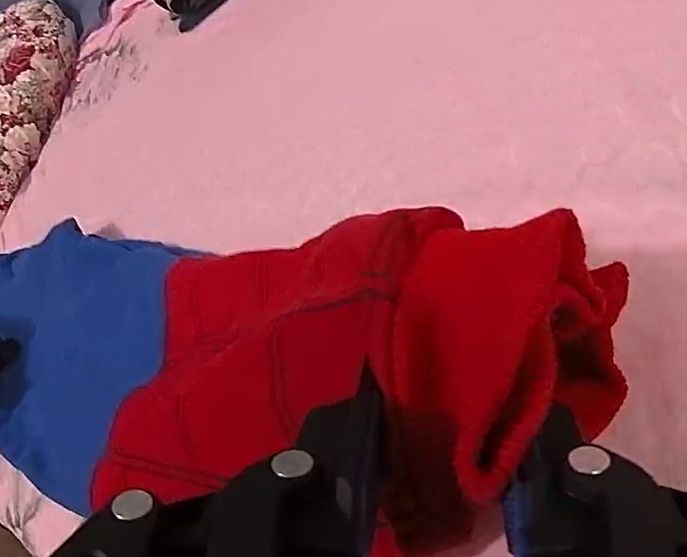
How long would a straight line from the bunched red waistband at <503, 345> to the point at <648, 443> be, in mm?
~73mm

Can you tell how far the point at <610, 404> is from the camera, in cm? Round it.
~12cm

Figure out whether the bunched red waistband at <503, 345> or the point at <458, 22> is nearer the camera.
the bunched red waistband at <503, 345>

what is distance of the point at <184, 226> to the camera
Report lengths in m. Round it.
~0.35m

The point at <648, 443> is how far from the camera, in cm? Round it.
~13cm

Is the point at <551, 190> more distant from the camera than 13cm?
yes

